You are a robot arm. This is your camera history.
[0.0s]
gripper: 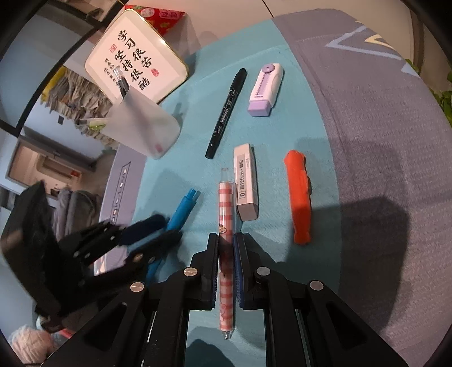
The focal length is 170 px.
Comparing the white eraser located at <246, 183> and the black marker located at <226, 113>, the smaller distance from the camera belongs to the white eraser.
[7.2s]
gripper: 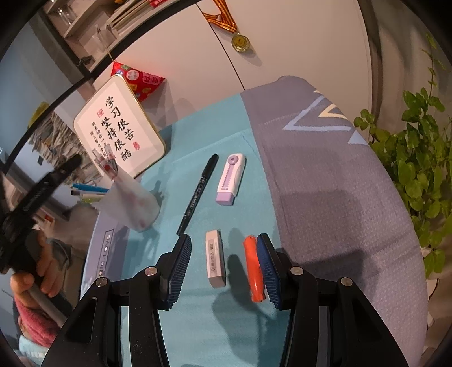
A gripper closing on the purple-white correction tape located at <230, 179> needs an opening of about 26 millimeters.
